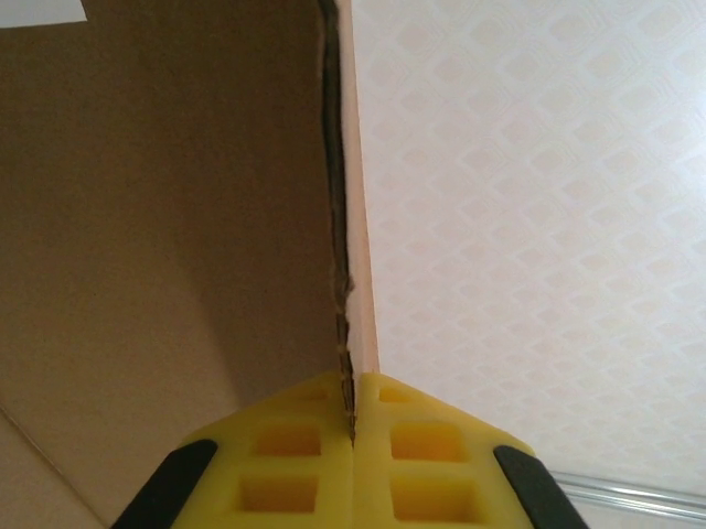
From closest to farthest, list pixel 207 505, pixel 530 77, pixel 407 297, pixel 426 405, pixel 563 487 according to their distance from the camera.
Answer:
pixel 207 505 < pixel 426 405 < pixel 530 77 < pixel 407 297 < pixel 563 487

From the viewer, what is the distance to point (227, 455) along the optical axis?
0.198 ft

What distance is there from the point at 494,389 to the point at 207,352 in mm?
662

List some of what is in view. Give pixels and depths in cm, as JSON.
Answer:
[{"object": "paper box", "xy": [166, 222], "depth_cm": 10.6}, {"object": "patterned wall", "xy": [530, 222], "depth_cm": 50.8}]

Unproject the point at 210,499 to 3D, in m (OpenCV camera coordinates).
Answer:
(-0.017, 0.029, 0.052)

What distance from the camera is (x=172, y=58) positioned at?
0.084 m

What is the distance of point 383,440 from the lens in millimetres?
65

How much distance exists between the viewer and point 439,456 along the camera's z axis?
70mm

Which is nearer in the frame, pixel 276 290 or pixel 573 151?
pixel 276 290

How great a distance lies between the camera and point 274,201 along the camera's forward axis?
0.097 m

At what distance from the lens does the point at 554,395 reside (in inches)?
26.46

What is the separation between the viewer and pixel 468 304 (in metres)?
0.608

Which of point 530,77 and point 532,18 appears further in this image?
point 530,77

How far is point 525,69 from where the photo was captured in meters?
0.415

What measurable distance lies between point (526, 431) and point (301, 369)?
748 millimetres

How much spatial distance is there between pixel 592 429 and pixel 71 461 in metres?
0.754

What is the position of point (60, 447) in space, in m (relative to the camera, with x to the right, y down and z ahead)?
(-0.112, 0.071, 0.165)

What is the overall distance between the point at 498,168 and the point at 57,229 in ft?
1.478
